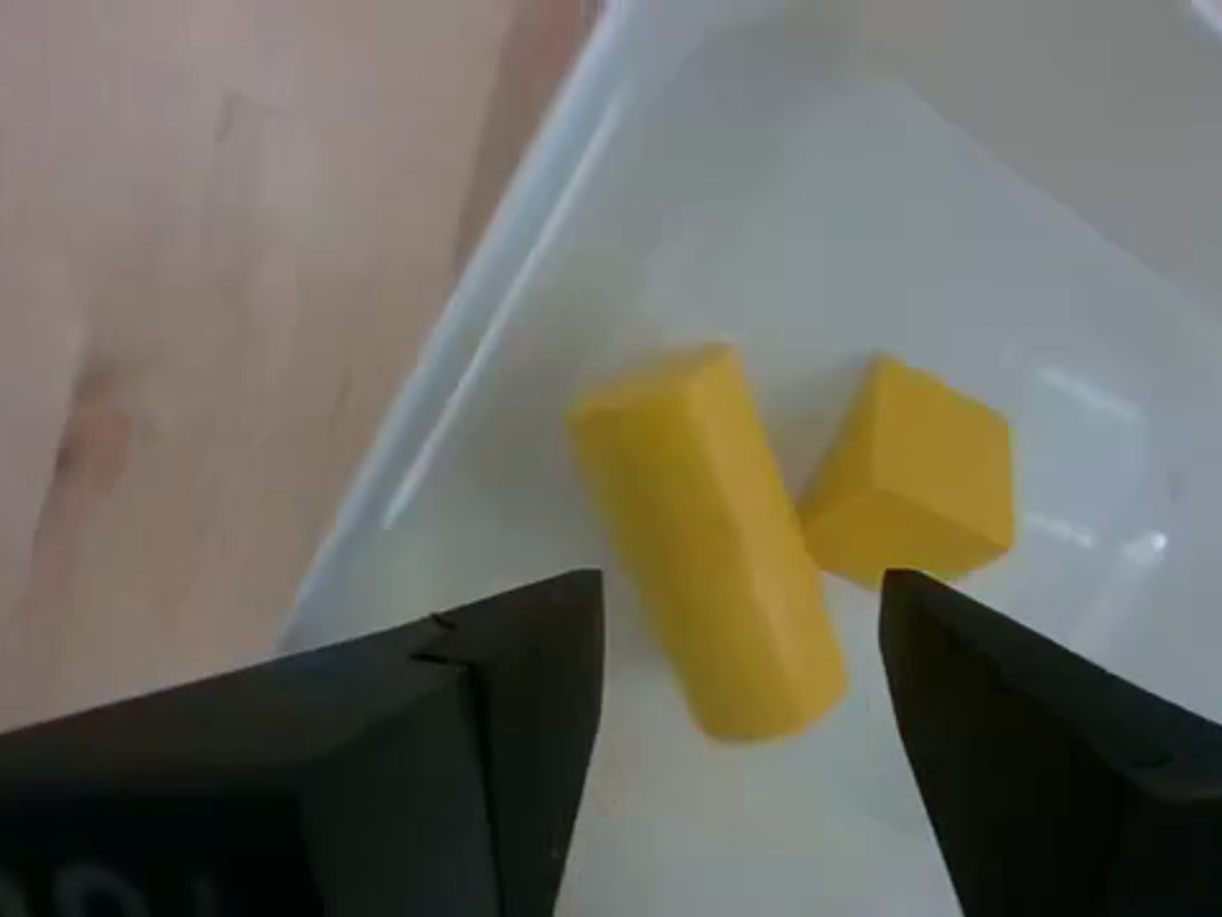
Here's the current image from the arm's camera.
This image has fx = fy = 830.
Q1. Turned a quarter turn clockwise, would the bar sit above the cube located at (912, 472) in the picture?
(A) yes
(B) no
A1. A

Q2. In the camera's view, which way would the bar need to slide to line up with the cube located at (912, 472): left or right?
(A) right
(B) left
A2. A

